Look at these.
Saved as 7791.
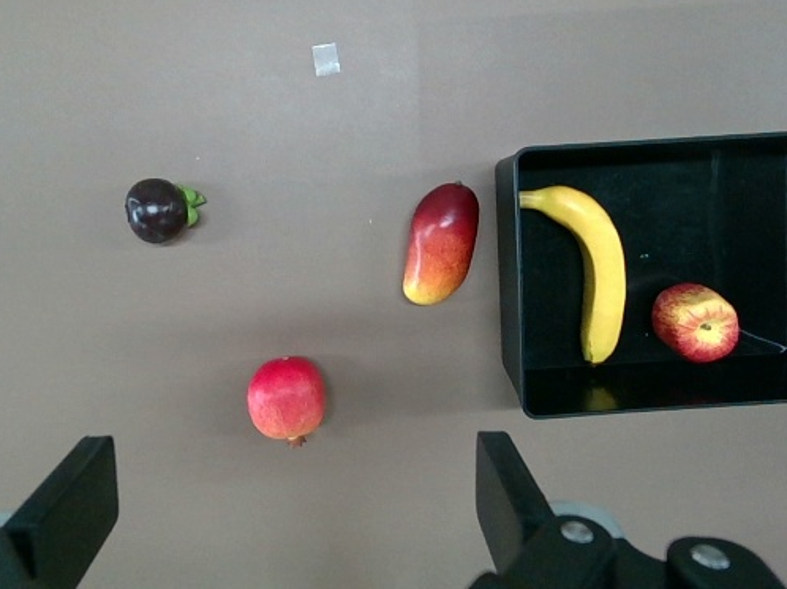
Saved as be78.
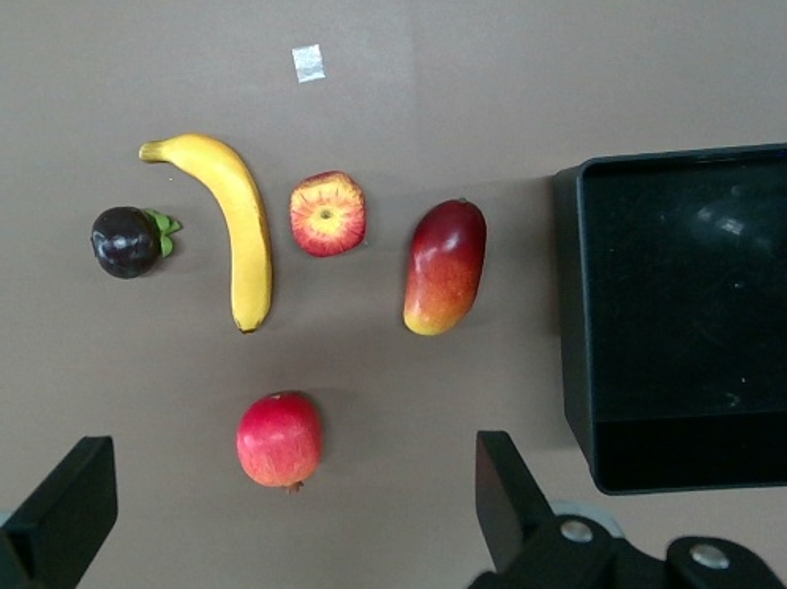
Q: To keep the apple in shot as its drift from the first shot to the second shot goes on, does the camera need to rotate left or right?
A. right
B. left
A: B
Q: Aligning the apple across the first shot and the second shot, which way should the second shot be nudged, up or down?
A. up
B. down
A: B
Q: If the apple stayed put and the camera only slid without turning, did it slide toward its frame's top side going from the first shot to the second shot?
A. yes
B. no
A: B
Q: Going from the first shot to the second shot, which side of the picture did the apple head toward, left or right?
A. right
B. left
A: B
